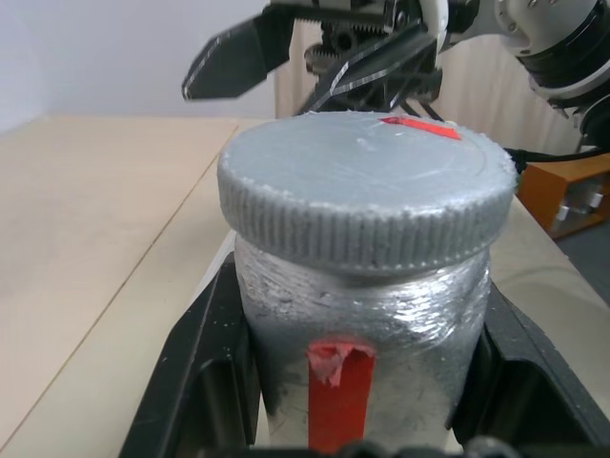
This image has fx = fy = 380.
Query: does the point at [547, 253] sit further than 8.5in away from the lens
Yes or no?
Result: Yes
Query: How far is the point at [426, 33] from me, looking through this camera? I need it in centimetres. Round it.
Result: 12cm
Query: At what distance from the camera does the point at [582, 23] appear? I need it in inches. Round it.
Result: 9in
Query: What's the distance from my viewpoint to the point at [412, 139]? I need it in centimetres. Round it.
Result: 7cm
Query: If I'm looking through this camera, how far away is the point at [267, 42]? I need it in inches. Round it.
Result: 7in
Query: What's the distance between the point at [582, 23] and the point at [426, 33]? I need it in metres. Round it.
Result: 0.17m
